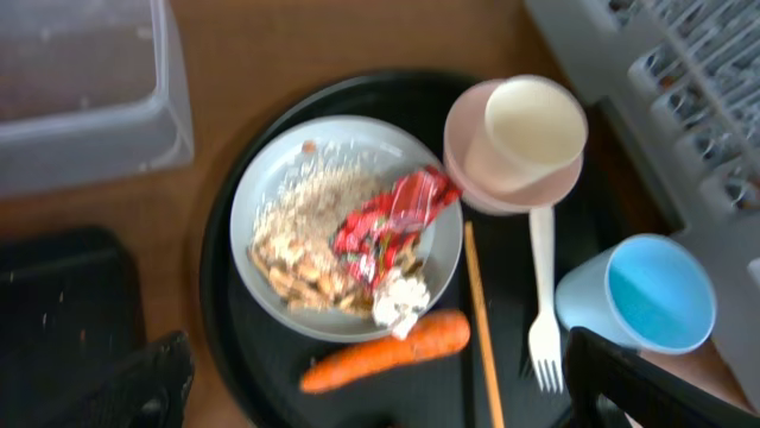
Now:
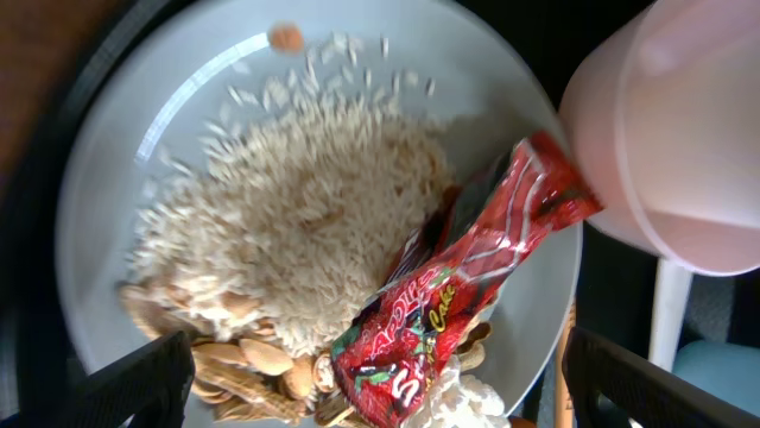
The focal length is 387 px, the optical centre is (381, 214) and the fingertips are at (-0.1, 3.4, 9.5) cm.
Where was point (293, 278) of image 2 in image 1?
[316, 233]
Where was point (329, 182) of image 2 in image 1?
[329, 197]
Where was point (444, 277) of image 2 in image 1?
[380, 222]
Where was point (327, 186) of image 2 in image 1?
[328, 199]
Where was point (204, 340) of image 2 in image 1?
[281, 268]
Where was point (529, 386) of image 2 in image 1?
[445, 285]
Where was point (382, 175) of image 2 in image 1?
[353, 192]
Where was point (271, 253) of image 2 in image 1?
[306, 223]
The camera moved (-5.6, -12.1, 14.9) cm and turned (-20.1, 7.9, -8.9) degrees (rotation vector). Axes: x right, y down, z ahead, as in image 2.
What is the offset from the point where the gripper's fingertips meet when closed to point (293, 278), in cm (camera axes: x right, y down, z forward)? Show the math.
Match in image 1: (316, 233)
Lens distortion: small
With the camera's turn undone = (316, 233) rotated by (20.1, -7.9, 8.9) degrees = (263, 76)
Shift in y = 76 - 278 = -202 px
Pixels from centre = 76 - 214 = -138 px
Depth = (focal length · move down - pixels from centre · move ahead) / shift = (387 · (-12.1) - (-138) · 14.9) / (-202) = (-4682.7 - (-2056.2)) / (-202) = -2626.5 / (-202) = 13.0 cm
Right of the camera = (x - centre x) · depth / focal length = (293 - 381) · 13.0 / 387 = -3.0 cm
Down from the camera = (y - centre y) · depth / focal length = (278 - 214) · 13.0 / 387 = 2.1 cm
Offset = (right, down, depth) - fingertips = (-3.0, 2.1, 13.0) - (-0.1, 3.4, 9.5) = (-2.9, -1.3, 3.5) cm
Between the fingers? no
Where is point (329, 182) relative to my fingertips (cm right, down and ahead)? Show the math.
Match in image 1: (329, 197)
Lens distortion: small
With the camera's turn undone = (329, 197) rotated by (20.1, -7.9, 8.9) degrees = (281, 37)
Shift in y = 37 - 182 = -145 px
Pixels from centre = 37 - 214 = -177 px
Depth = (focal length · move down - pixels from centre · move ahead) / shift = (387 · (-12.1) - (-177) · 14.9) / (-145) = (-4682.7 - (-2637.3)) / (-145) = -2045.4 / (-145) = 14.1 cm
Right of the camera = (x - centre x) · depth / focal length = (329 - 381) · 14.1 / 387 = -1.9 cm
Down from the camera = (y - centre y) · depth / focal length = (182 - 214) · 14.1 / 387 = -1.2 cm
Offset = (right, down, depth) - fingertips = (-1.9, -1.2, 14.1) - (-0.1, 3.4, 9.5) = (-1.8, -4.6, 4.6) cm
Between the fingers? no
